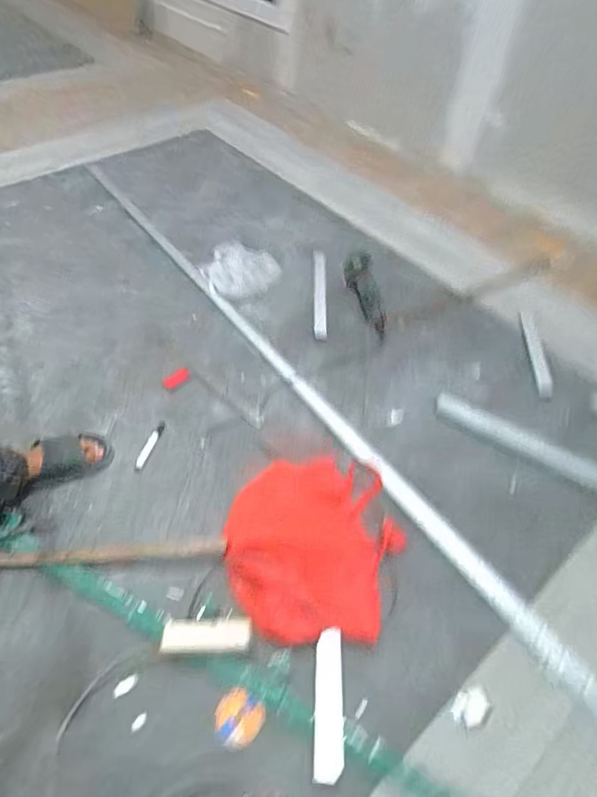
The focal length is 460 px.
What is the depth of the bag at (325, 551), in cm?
97.3
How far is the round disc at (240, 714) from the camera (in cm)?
80.7
